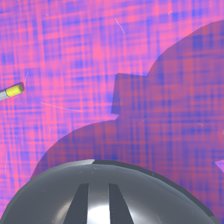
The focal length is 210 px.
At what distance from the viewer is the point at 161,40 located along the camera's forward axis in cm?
15.2

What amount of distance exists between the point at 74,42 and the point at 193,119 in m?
0.11

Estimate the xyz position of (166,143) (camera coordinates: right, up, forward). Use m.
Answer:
(0.041, -0.023, 0.158)

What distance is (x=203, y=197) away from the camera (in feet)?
0.52

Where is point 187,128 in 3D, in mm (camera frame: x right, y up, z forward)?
(54, -12, 155)

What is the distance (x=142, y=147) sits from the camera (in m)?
0.16

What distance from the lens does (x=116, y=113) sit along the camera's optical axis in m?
0.16

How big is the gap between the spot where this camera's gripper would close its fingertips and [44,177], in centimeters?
4.1

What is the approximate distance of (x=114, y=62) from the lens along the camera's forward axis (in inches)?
6.26

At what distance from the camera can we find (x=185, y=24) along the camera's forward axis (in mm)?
149

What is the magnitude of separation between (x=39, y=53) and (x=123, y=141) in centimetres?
10.0

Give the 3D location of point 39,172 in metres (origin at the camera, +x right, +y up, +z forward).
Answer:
(-0.064, -0.053, 0.178)

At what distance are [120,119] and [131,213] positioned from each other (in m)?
0.07

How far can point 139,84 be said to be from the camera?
0.16m

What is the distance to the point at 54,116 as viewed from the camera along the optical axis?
6.74 inches

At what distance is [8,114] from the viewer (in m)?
0.18

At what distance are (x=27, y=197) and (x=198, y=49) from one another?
16.4cm

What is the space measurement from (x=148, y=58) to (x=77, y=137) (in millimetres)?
84
